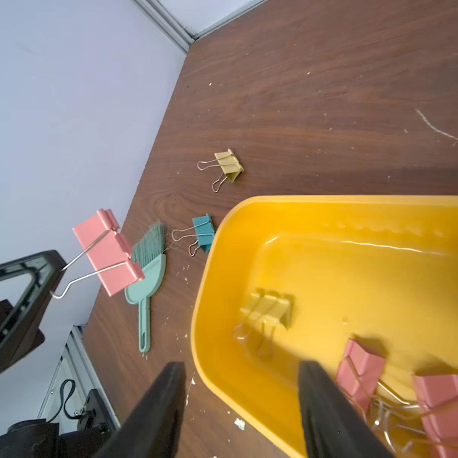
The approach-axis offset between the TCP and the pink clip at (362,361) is 7.1 cm.
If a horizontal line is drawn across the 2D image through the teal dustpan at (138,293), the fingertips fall below it.
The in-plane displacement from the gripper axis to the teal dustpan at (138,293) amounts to 16.3 cm to the left and 21.1 cm down.
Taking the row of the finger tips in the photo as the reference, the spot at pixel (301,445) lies below it.
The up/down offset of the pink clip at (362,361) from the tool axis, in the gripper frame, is 8.1 cm down.
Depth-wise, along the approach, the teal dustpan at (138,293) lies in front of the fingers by 30.1 cm.
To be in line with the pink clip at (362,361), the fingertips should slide 10.0 cm to the right.
